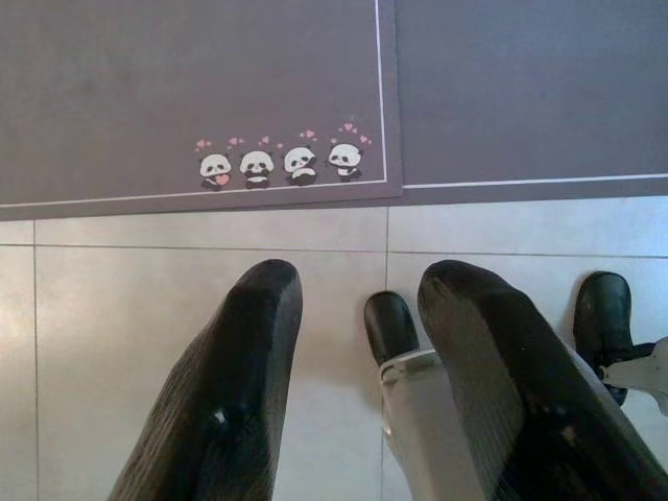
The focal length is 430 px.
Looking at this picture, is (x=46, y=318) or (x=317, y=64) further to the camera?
(x=46, y=318)

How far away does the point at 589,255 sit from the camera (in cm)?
61.1

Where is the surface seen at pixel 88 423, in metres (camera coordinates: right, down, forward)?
(-0.427, 0.301, 0.720)

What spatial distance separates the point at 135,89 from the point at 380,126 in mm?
385

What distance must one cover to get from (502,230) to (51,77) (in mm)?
741

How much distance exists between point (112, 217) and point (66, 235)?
90 millimetres

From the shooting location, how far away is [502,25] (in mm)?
599

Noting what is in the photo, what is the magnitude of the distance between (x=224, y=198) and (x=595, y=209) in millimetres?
548

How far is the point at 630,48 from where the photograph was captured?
1.931ft

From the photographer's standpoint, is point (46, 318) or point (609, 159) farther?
point (46, 318)

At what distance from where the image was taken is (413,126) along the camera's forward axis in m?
0.617

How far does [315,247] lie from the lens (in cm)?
64.6

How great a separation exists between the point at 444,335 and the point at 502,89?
24.02 inches

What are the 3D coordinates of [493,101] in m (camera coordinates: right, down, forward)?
(0.225, -0.211, 0.606)

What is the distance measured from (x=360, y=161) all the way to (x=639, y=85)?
0.405 metres

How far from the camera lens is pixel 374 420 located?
65.5 cm

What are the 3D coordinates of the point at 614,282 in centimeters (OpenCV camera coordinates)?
(39.5, 4.9, 59.7)

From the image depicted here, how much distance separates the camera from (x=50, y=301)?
71.0 cm

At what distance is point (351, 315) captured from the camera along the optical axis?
0.649 metres

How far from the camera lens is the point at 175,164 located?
2.145 ft
